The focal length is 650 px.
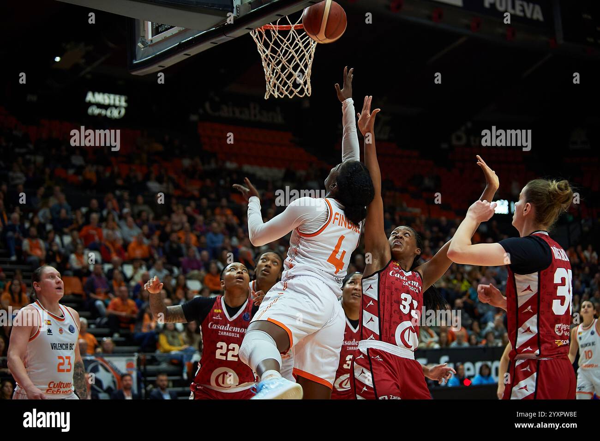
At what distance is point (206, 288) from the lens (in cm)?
1177

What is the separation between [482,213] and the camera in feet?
11.8

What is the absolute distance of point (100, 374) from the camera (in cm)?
884

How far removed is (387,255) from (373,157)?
67 cm

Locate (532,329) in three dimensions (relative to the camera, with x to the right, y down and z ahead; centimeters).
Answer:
(126, 59, 352)

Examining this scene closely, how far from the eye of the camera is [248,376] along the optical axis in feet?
17.2

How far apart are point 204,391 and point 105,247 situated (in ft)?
26.2

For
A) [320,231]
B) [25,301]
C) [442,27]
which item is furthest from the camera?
[442,27]

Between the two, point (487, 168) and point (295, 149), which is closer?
point (487, 168)

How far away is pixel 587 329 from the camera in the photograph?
27.2ft

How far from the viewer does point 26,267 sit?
38.9ft

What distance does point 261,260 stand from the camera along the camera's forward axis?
5.53 meters

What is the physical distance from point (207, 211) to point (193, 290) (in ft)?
10.5

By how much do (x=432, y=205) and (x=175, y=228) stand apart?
27.9 ft

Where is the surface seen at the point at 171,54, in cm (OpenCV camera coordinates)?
(-106, -137, 537)

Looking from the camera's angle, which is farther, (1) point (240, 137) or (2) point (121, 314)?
(1) point (240, 137)

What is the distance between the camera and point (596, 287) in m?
15.4

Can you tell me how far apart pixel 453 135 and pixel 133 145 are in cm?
1054

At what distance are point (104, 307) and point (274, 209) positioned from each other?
5510 millimetres

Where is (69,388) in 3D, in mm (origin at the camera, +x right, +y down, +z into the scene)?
(-1841, 1335, 5191)

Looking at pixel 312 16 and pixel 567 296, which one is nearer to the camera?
pixel 567 296

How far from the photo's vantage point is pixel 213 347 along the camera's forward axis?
5.23 meters

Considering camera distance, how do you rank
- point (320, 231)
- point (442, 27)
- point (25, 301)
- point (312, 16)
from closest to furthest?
point (320, 231)
point (312, 16)
point (25, 301)
point (442, 27)
